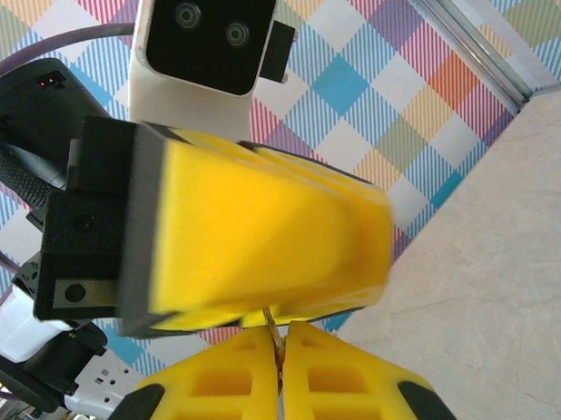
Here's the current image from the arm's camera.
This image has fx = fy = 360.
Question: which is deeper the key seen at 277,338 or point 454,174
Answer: point 454,174

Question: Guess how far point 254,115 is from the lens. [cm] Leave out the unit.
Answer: 68.6

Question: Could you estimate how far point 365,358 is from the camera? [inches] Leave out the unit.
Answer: 2.8

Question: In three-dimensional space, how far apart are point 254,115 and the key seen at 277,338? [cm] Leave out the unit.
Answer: 64.3

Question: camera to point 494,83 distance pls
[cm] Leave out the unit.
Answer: 75.7

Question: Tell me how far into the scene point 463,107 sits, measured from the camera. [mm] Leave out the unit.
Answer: 759

